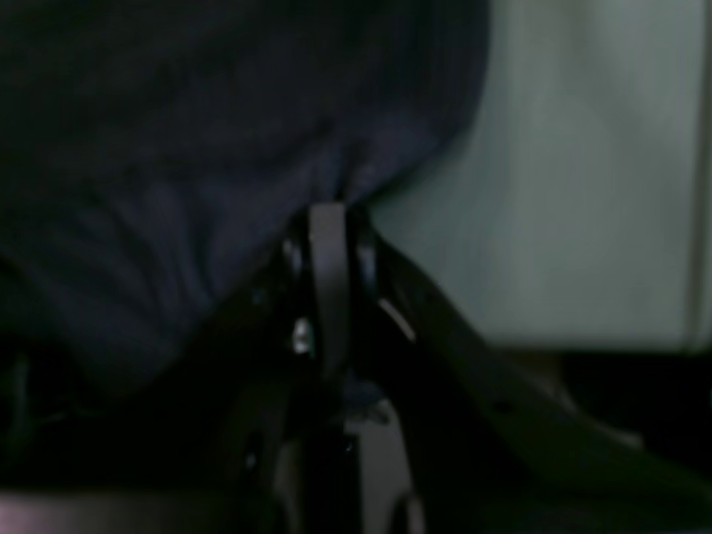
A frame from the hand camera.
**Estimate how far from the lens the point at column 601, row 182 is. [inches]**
4.9 inches

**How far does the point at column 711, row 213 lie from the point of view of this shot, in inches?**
4.6 inches

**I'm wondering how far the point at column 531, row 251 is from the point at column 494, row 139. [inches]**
1.5 inches

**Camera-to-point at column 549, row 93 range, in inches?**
5.0 inches

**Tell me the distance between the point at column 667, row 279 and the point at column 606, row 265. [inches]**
0.6 inches

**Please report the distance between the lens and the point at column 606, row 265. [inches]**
4.8 inches

